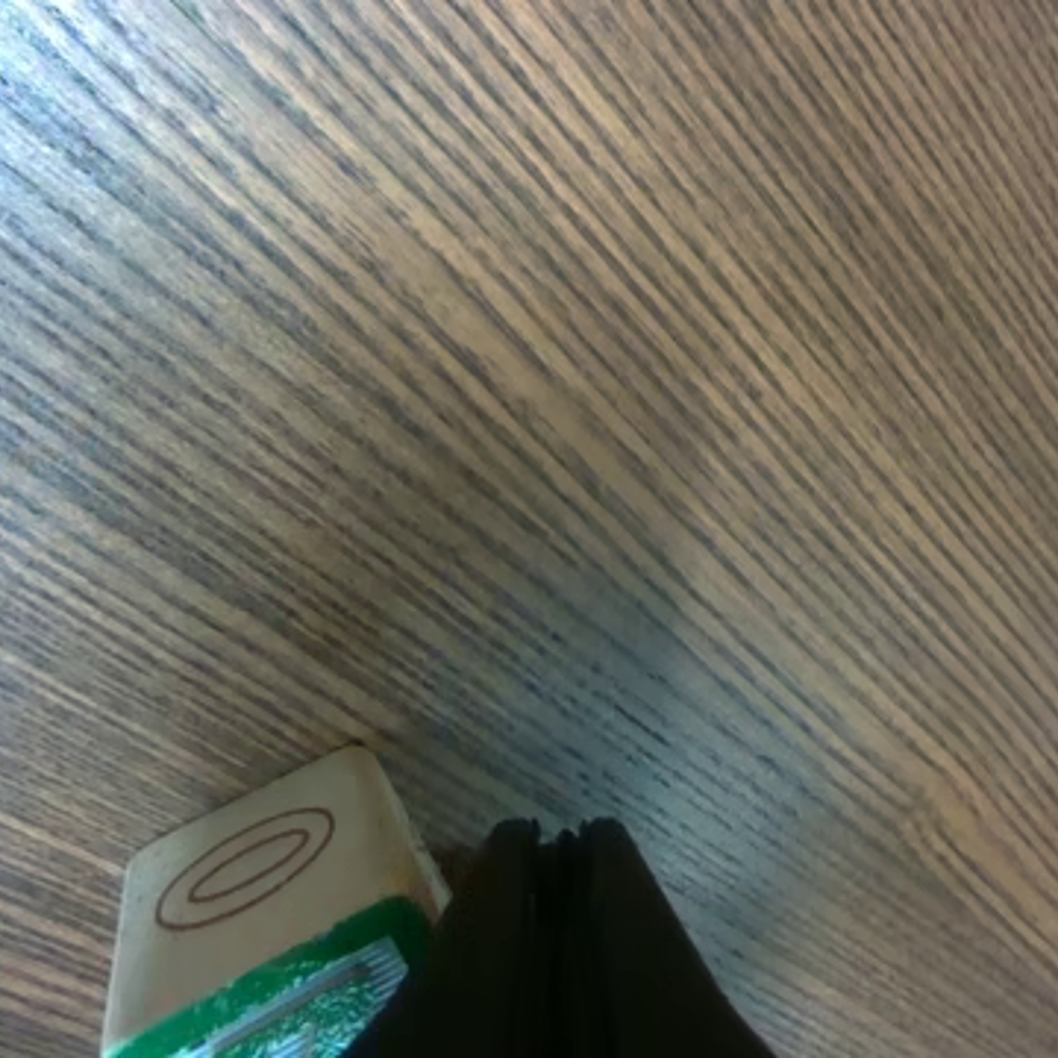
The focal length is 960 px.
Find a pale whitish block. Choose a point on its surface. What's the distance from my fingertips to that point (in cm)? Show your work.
Where the fingertips would meet: pixel (559, 869), depth: about 9.5 cm
Pale whitish block: pixel (245, 883), depth: about 9.6 cm
Forward = object depth - fingertip depth = 9.6 - 9.5 = 0.1 cm
Right of the fingertips: about -3.2 cm
Down from the fingertips: about 0.2 cm
Total distance = sqrt(forward^2 + right^2 + down^2) = sqrt(0.1^2 + (-3.2)^2 + 0.2^2) = 3.2 cm
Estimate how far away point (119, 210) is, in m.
0.091
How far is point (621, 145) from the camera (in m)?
0.106
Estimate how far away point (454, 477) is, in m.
0.109
